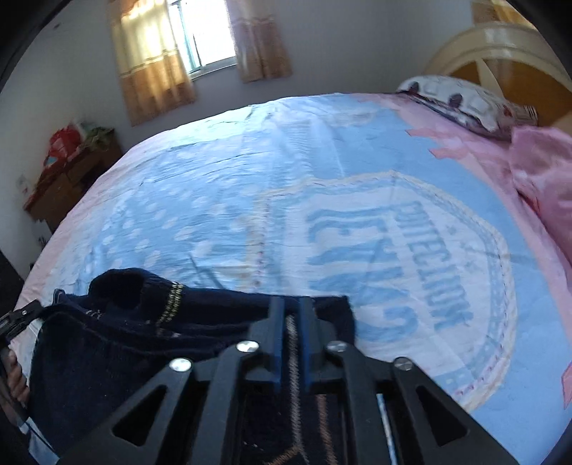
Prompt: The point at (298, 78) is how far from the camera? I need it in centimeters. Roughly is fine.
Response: Around 145 cm.

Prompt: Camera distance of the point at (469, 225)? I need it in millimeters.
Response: Around 215 mm.

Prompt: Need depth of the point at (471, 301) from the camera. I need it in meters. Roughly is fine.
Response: Around 0.15 m.

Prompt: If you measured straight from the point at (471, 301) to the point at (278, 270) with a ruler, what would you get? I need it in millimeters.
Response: Around 204 mm.

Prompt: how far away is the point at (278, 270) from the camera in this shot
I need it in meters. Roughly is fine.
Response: Around 0.22 m.

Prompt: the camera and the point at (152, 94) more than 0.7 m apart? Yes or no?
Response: Yes.

